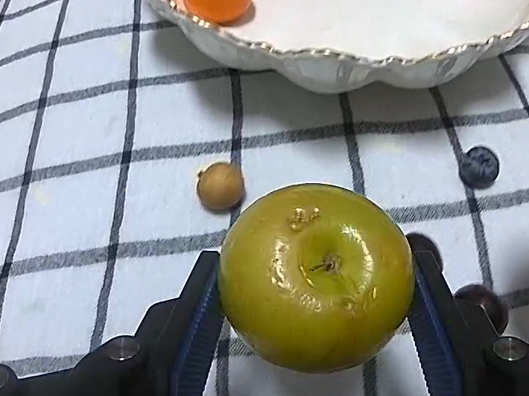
After rotating the photo 90 degrees clockwise, is the blueberry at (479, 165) lower or higher than the green apple?
A. lower
B. higher
A. lower
Which side of the blueberry is the green apple not on, right or left?
A. left
B. right
B. right
Which way should the wrist camera pan, left or right, to push the checked cloth at (78, 118) out of the image soonest?
A. right
B. left
A. right
If a photographer sorted just the green apple and the blueberry into near and far layers, would the green apple go in the foreground or the background?
A. the background
B. the foreground
B. the foreground
Which of the green apple or the blueberry survives longer if the picture is cropped upward from its bottom?
A. the blueberry
B. the green apple
A. the blueberry
